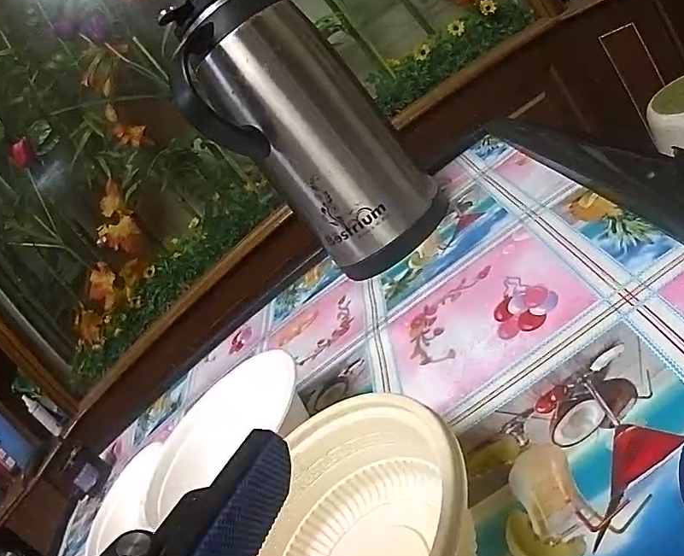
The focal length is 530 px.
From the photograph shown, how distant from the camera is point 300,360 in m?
0.453

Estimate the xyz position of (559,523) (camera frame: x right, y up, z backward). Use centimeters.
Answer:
(7.4, -9.0, -16.4)

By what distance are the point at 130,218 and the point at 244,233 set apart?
0.322 meters

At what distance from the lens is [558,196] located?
0.354m

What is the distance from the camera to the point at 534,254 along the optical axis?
1.043ft

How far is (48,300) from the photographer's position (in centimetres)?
144.9

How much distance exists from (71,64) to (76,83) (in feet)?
0.180

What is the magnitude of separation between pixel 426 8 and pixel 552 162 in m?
1.003

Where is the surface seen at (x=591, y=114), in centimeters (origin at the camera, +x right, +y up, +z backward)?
(61.6, 42.6, -118.6)

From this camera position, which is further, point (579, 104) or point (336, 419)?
point (579, 104)

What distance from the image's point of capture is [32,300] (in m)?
1.449

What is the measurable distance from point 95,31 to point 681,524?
4.835 ft

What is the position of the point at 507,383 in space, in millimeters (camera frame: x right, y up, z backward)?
(80, -52, -245)

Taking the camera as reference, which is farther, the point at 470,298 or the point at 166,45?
the point at 166,45

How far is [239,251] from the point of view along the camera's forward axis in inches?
51.44

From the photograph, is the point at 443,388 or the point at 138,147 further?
the point at 138,147

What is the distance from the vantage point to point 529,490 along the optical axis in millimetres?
186

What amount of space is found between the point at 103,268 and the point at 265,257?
1.614 feet

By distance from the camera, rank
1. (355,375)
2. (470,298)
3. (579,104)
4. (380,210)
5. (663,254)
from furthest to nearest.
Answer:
(579,104) > (380,210) > (355,375) > (470,298) > (663,254)

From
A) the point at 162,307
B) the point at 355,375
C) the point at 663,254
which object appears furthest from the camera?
the point at 162,307

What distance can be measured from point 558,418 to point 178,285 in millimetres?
1319

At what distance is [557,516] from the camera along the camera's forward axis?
0.167 metres

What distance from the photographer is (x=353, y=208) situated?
45.5 centimetres
